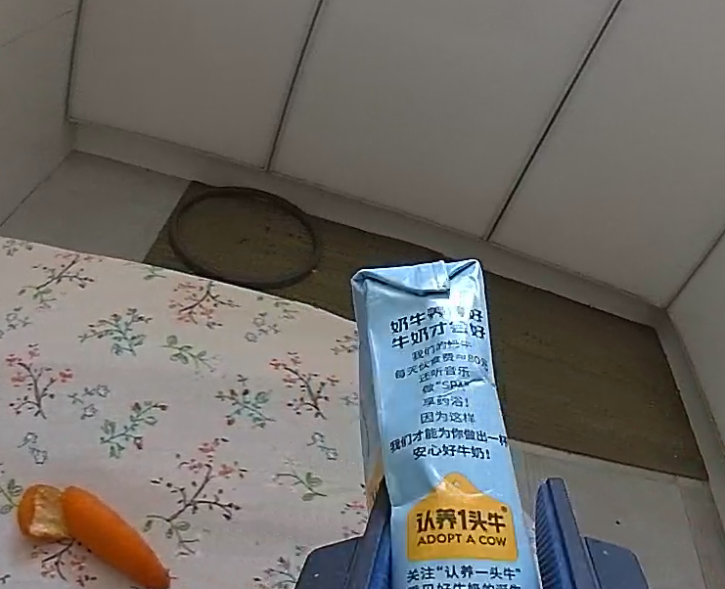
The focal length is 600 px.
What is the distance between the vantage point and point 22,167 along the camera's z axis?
0.875 meters

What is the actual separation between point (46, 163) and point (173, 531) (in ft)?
2.814

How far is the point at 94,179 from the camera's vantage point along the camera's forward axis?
3.303ft

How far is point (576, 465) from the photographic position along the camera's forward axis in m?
0.832

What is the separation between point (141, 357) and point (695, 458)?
3.026ft

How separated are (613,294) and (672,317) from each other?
0.127m

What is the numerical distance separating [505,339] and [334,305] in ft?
0.973

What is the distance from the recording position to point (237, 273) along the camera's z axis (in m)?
0.928

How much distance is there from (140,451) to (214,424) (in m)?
0.056

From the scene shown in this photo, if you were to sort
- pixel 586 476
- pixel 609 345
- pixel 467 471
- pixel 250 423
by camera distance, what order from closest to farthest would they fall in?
pixel 467 471
pixel 250 423
pixel 586 476
pixel 609 345

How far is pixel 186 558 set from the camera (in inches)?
12.84

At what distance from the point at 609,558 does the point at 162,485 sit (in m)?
0.321

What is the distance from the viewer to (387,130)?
946 millimetres

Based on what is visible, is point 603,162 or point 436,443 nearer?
point 436,443

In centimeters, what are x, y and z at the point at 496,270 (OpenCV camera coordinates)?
(25.0, -4.7, 111.7)

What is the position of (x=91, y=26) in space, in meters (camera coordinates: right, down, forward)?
(-0.465, -0.444, 0.864)

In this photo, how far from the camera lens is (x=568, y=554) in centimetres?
8.6

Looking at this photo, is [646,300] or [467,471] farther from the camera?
[646,300]

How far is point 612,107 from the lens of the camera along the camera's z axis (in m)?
0.869

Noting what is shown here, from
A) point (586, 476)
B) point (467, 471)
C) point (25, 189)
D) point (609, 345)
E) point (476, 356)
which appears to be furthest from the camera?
point (609, 345)

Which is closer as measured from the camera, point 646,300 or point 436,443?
point 436,443

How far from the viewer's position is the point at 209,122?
0.967 metres

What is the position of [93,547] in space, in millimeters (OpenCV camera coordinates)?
(-161, 138, 303)
